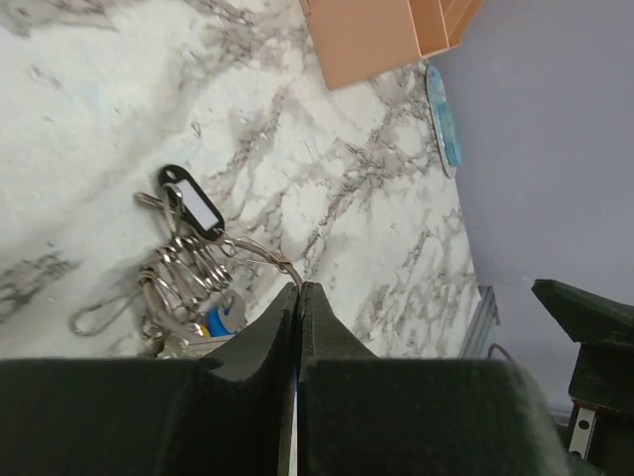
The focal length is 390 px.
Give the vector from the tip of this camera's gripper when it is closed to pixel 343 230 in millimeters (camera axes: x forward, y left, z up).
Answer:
(205, -28, 30)

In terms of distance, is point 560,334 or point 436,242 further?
point 560,334

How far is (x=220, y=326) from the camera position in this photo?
0.757ft

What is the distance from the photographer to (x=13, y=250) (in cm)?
15.7

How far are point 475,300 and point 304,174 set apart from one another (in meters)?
0.486

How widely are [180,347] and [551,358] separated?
2.457 feet

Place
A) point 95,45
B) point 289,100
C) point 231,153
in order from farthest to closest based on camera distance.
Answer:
point 289,100, point 231,153, point 95,45

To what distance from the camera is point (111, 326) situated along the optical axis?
185mm

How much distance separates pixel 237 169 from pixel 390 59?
15.7 centimetres

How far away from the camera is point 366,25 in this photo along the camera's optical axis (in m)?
0.306

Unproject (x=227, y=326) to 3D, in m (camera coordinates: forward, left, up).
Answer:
(0.239, 0.058, -0.051)

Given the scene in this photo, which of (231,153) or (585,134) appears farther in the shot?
(585,134)

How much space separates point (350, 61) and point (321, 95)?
3.6cm

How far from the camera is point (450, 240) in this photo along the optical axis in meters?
0.590

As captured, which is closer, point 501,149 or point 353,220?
point 353,220

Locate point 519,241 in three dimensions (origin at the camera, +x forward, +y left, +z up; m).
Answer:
(0.658, -0.339, 0.003)

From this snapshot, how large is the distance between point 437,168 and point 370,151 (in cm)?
19.5

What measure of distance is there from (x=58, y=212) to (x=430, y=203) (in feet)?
1.476

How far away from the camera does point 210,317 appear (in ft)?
0.745

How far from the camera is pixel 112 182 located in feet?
0.624

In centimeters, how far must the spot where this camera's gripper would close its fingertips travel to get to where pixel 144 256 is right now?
10.0

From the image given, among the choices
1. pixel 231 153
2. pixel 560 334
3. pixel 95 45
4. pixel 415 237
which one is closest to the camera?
pixel 95 45

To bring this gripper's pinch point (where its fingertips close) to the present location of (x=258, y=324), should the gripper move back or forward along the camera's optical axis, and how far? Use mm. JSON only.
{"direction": "back", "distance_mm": 50}

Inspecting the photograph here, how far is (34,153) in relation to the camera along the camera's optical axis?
16.5 cm

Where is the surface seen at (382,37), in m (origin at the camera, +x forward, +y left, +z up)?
(0.303, -0.049, 0.162)

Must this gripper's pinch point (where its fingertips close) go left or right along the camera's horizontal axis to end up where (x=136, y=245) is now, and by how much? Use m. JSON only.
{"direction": "left", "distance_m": 0.087}

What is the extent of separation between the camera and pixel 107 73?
0.629 feet
